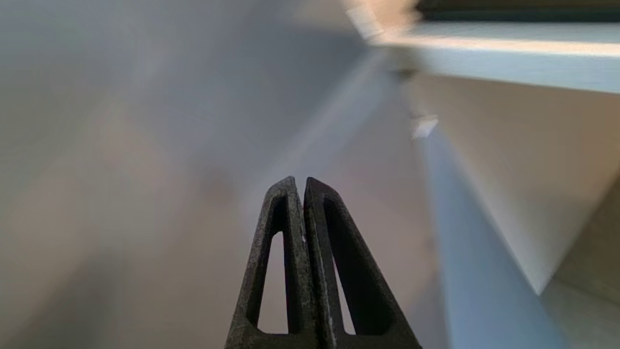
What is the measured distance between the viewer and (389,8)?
0.484m

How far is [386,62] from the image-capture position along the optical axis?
0.462 metres

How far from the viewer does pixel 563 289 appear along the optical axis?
42.09 inches

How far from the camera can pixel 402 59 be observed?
0.511m

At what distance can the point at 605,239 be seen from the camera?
108.9 centimetres

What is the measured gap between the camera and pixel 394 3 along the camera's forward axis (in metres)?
0.486

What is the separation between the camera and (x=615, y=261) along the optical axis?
105.4cm
